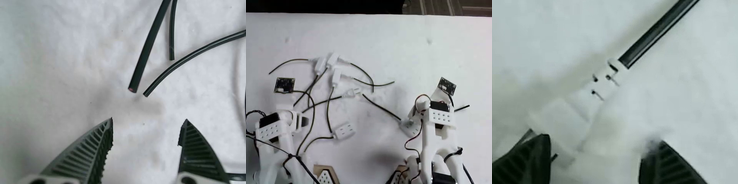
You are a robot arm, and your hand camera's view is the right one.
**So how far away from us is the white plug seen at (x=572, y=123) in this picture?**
Roughly 13.6 centimeters from the viewpoint.

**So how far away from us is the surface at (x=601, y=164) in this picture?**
Roughly 14.4 centimeters from the viewpoint.

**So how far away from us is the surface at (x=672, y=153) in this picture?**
Roughly 12.3 centimeters from the viewpoint.

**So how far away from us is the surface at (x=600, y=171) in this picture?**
Roughly 14.5 centimeters from the viewpoint.

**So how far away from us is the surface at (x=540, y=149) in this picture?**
Roughly 12.1 centimeters from the viewpoint.

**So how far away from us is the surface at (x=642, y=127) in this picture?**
Roughly 14.0 centimeters from the viewpoint.

